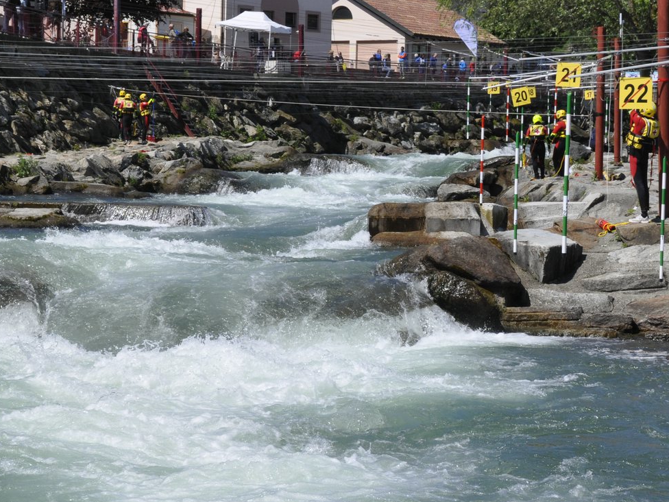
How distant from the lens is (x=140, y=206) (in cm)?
2047

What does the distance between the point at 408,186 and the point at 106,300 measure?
15.3 metres

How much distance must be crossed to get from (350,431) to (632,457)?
2.34 m

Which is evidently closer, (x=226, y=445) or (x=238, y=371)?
(x=226, y=445)

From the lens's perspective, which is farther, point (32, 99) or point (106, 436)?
point (32, 99)

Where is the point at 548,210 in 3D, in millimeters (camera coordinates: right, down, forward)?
(3457, -649, 19150)

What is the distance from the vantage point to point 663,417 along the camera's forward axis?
34.7 feet

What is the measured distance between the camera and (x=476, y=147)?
43.1 meters

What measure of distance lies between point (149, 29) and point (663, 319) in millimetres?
31314

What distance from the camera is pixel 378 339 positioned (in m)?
13.5

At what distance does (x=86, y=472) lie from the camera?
894cm

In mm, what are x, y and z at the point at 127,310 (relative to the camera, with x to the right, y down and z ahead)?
(-2456, 703, 13849)

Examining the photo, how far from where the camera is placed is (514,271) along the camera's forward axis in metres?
14.7

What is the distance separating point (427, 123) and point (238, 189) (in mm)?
19911

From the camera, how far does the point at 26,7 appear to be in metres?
31.9

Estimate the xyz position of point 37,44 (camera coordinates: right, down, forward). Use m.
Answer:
(-7.76, -5.40, 30.38)

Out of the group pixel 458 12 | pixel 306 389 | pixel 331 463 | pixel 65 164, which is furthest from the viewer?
pixel 458 12

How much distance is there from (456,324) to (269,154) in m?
18.0

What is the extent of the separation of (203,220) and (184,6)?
2937cm

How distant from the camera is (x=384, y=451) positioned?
9.69 meters

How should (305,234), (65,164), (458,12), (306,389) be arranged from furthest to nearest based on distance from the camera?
(458,12)
(65,164)
(305,234)
(306,389)

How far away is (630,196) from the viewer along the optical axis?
18.4m
